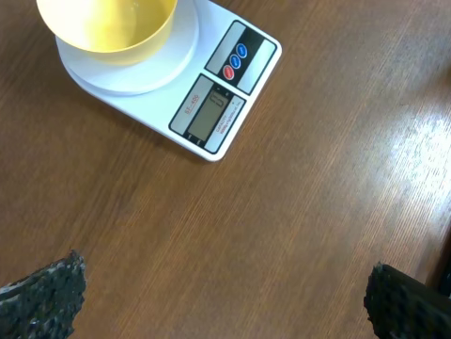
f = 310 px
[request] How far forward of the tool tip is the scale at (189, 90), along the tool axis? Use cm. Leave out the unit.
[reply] 24.4
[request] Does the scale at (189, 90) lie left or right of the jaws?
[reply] left
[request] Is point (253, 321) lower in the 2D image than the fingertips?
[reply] yes
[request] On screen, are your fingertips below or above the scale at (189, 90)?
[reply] below
